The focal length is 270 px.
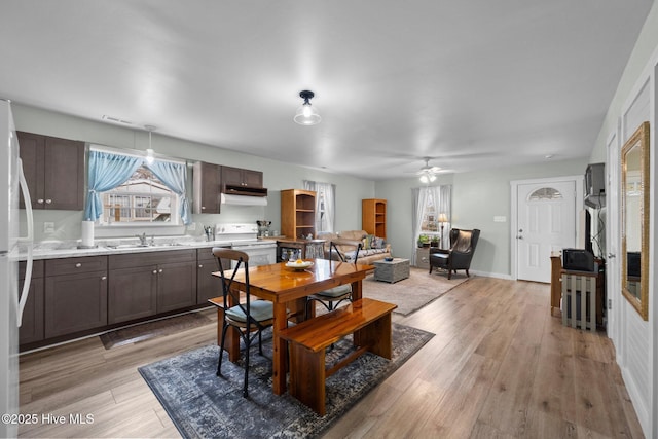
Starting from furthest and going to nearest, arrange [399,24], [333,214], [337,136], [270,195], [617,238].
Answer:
[333,214] > [270,195] > [337,136] > [617,238] > [399,24]

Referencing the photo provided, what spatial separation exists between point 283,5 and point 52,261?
3.22 meters

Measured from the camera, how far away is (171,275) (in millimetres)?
3512

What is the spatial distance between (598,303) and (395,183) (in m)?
5.39

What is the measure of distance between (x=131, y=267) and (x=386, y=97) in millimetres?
3456

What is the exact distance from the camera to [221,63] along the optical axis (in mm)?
2098

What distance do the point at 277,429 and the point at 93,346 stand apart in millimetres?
2347

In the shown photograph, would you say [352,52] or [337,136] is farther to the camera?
[337,136]

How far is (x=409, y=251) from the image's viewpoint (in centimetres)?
772

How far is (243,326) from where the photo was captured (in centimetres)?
211

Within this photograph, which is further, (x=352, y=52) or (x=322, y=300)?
(x=322, y=300)

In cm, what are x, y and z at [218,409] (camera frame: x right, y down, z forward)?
(-75, 130, 184)

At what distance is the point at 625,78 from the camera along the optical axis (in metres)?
2.15

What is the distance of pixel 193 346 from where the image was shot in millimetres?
2736

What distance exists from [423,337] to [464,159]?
147 inches

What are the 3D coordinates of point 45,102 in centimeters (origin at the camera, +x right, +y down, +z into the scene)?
(-294, -122, 279)

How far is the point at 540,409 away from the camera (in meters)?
1.86

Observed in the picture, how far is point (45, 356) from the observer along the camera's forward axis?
2559 millimetres

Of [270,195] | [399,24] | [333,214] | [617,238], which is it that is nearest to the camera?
[399,24]

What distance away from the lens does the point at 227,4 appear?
153 centimetres

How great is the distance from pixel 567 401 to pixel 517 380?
0.31 m

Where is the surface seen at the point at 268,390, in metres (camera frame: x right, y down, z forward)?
(-0.46, 1.31, 2.06)
